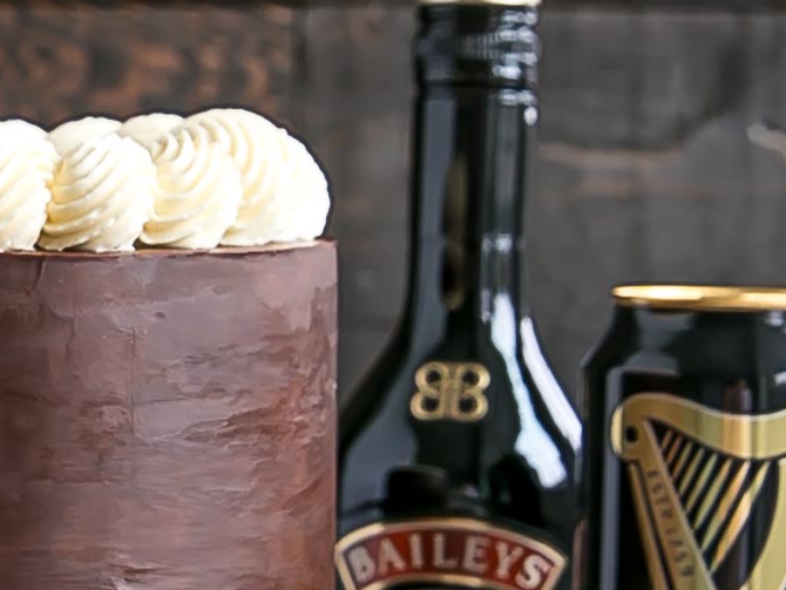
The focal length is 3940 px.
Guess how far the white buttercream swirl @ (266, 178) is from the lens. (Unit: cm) approx. 81.2 centimeters
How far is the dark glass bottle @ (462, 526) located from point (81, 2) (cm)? approx. 36.9 centimeters
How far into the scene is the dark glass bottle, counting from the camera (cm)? approx. 92.3 centimeters
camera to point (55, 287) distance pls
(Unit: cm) approx. 78.2 centimeters
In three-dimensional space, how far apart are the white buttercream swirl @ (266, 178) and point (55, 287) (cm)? approx. 5.8 centimeters
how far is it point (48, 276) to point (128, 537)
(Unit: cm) approx. 5.5 centimeters
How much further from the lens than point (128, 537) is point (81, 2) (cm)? approx. 44.3 centimeters
